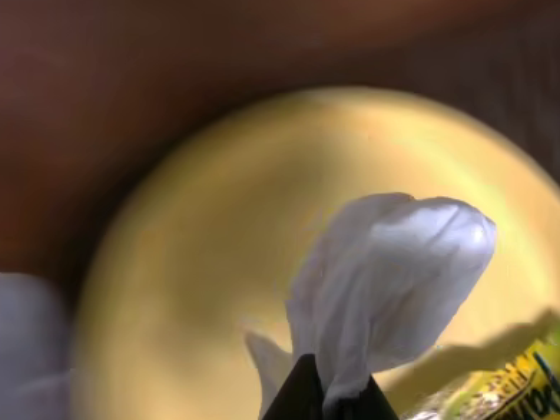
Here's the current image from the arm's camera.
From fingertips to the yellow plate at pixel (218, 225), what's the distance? 9.5 centimetres
